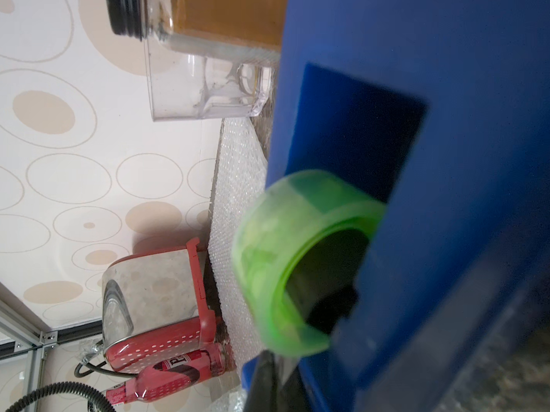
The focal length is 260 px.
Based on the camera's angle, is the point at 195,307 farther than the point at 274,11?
Yes

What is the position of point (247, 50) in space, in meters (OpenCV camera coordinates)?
(-0.015, -0.081, 0.148)

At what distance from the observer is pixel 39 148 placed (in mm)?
354

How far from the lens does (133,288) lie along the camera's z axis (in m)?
0.45

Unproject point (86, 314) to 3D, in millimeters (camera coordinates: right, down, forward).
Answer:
(-528, 283, 720)

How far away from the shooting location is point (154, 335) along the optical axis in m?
0.42

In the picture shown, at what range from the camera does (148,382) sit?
421mm

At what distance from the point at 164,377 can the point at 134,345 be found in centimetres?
7.5

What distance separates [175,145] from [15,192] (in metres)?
0.24

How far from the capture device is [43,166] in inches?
14.72

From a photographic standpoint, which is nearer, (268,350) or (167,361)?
(268,350)

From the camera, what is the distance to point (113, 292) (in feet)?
1.47

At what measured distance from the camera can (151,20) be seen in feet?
0.41

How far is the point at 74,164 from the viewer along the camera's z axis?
1.272ft

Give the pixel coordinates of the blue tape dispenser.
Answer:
(468,144)

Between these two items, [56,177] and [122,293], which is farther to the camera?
[122,293]

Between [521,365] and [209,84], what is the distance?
0.21m

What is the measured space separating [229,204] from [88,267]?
441 millimetres
